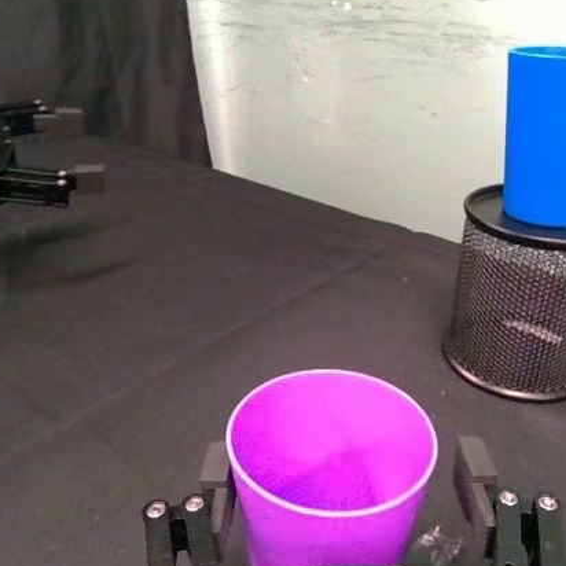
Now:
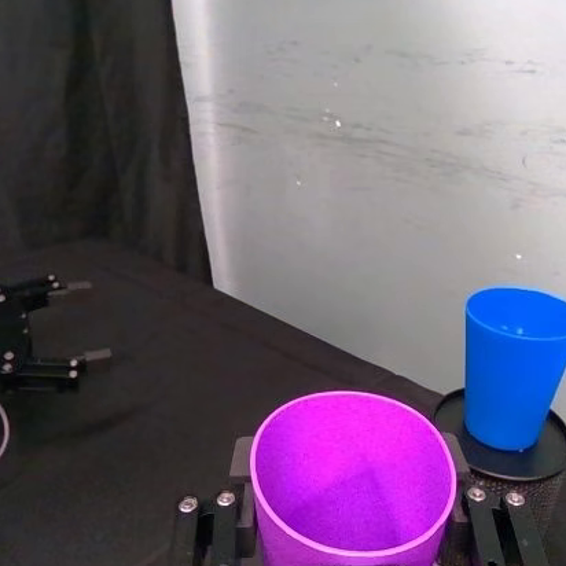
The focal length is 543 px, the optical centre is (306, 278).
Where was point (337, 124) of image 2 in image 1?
[346, 7]
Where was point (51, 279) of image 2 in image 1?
[37, 103]
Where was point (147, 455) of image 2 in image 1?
[147, 293]
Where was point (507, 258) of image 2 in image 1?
hidden
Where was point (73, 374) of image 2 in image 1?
[61, 182]
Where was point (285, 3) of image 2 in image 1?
out of view
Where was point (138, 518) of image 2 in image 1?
[136, 342]
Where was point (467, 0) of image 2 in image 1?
out of view
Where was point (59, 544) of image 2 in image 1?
[50, 362]
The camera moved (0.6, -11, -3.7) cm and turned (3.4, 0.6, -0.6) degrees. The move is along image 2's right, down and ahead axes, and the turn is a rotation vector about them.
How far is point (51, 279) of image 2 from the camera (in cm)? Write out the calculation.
In image 1: (37, 103)
Lens distortion: small
With the camera's turn undone = (37, 103) rotated by (-3.4, -0.6, 0.6) degrees = (36, 134)
Shift in y = 134 - 279 = -145 px
Pixels from centre = 134 - 278 = -144 px
Depth = (focal length * move down - pixels from centre * move ahead) / shift = (543 * (-11) - (-144) * (-3.7)) / (-145) = (-5973 - 532.8) / (-145) = -6505.8 / (-145) = 44.9 cm
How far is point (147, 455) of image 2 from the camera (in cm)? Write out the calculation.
In image 1: (147, 293)
Lens distortion: small
With the camera's turn undone = (147, 293) rotated by (-3.4, -0.6, 0.6) degrees = (140, 324)
Shift in y = 324 - 455 = -131 px
Pixels from centre = 324 - 278 = 46 px
Depth = (focal length * move down - pixels from centre * move ahead) / shift = (543 * (-11) - 46 * (-3.7)) / (-131) = (-5973 - (-170.2)) / (-131) = -5802.8 / (-131) = 44.3 cm
